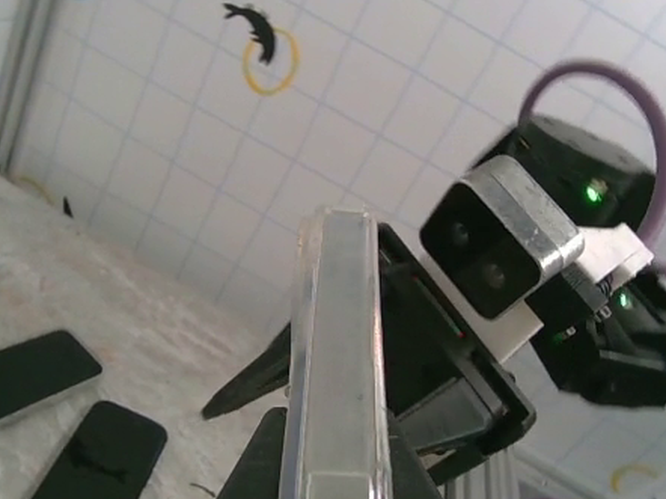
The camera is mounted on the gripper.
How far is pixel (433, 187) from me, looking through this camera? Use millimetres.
723 millimetres
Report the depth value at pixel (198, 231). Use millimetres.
807 millimetres
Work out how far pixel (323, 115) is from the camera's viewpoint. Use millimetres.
716 millimetres
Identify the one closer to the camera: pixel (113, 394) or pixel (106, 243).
pixel (113, 394)
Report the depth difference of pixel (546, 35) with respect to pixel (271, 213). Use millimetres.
-137 millimetres
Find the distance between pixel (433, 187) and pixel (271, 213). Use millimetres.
211 millimetres
